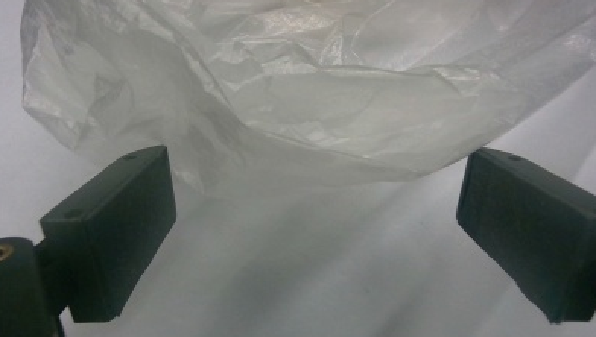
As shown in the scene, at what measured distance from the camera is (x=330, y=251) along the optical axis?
126mm

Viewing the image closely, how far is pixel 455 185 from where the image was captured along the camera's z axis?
0.460 ft

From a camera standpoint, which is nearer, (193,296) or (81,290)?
(81,290)

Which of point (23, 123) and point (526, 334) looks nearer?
point (526, 334)

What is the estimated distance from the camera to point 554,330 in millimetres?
106

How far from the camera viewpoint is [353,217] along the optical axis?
13.4 centimetres

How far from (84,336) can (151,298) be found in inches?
0.93

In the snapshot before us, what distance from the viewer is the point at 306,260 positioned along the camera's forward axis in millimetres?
124

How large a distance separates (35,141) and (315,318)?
6.45 inches

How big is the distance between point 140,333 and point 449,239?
0.12 metres

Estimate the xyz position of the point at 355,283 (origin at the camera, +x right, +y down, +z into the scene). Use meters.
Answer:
(0.020, 0.041, 0.118)

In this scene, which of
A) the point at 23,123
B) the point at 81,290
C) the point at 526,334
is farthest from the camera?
the point at 23,123

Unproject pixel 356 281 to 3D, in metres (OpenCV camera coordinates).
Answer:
(0.021, 0.041, 0.118)

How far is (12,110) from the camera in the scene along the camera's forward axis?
0.18 metres

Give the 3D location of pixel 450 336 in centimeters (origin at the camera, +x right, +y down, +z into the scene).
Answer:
(5.0, 5.5, 10.6)

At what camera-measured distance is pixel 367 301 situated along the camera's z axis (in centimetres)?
11.4

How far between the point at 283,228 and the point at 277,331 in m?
0.04

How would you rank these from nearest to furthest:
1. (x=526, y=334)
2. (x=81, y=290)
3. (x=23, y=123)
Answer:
1. (x=81, y=290)
2. (x=526, y=334)
3. (x=23, y=123)

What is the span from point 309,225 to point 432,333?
5.6 cm

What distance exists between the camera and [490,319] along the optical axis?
4.28 inches

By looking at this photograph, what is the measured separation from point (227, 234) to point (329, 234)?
41 millimetres

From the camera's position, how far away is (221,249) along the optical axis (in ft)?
0.42
